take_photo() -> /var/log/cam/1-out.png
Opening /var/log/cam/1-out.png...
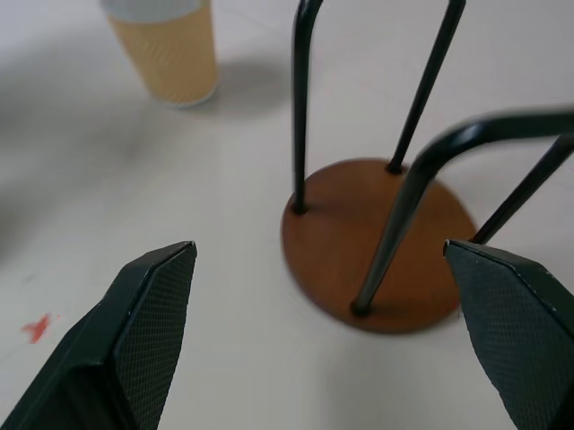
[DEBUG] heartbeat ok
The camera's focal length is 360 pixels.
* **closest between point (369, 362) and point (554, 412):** point (554, 412)
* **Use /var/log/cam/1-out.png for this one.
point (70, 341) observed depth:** 2.4 in
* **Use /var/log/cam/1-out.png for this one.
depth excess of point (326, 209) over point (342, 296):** 1.2 in
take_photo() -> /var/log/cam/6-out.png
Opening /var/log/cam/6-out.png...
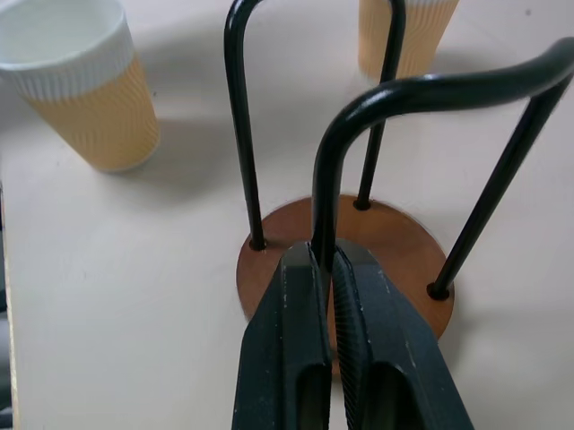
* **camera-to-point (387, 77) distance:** 5.4 in
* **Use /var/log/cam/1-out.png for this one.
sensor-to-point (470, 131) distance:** 3.1 in
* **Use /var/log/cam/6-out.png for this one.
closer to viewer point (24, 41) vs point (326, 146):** point (326, 146)
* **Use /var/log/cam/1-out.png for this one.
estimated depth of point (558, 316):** 2.4 in
